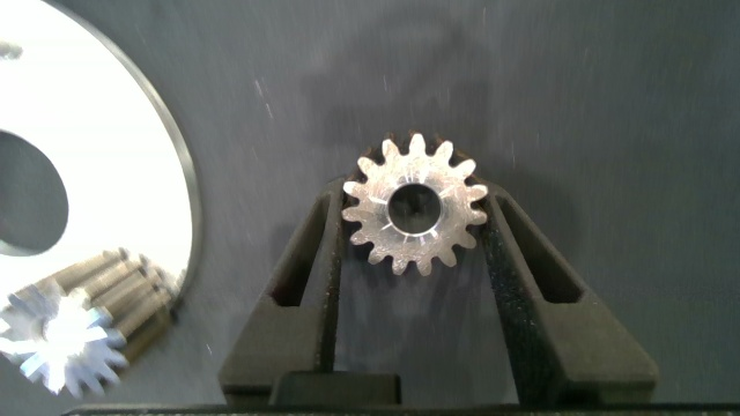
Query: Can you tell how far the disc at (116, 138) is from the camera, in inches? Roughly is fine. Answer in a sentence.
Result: The disc at (116, 138) appears at a camera distance of 5 in.
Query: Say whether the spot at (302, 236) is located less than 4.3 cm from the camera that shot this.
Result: no
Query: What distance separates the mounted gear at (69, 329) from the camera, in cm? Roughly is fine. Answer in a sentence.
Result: Seen from the camera, the mounted gear at (69, 329) lies at a depth of 12 cm.
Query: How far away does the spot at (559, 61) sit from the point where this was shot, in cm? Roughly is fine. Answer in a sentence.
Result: Measured from the camera, the spot at (559, 61) is 12 cm away.
